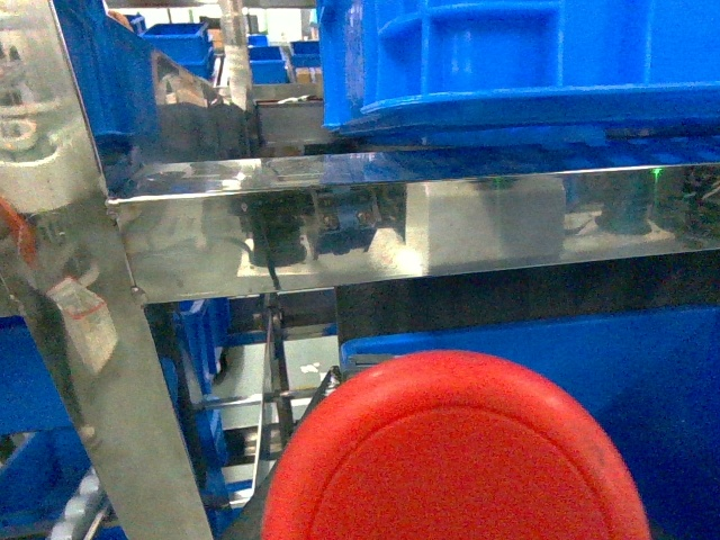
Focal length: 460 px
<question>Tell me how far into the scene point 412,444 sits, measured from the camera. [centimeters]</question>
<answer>Around 6.7 centimeters.</answer>
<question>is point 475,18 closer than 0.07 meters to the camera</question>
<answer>No</answer>
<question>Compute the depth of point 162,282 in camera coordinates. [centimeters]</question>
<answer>I'd estimate 14.4 centimeters.</answer>
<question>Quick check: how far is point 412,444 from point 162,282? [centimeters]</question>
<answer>Roughly 10.8 centimeters.</answer>
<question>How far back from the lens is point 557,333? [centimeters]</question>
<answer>Depth: 52.5 centimeters.</answer>
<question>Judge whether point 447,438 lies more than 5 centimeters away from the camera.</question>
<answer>Yes</answer>
